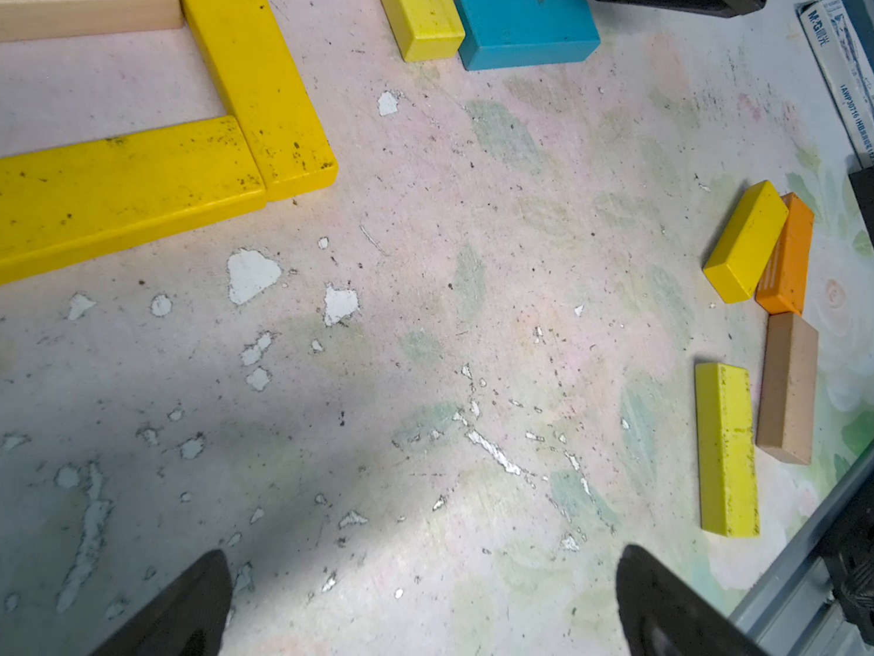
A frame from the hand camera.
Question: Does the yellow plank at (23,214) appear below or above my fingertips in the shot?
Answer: The yellow plank at (23,214) appears above the fingertips in the shot.

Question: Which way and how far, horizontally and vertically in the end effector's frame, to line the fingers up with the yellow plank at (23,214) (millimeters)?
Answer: You'd move 117mm left and 64mm up.

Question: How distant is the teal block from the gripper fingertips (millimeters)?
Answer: Around 230mm, I'd say.

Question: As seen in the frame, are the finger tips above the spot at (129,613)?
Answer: Yes.

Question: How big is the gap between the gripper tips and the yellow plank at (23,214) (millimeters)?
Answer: 144mm from the fingertips.

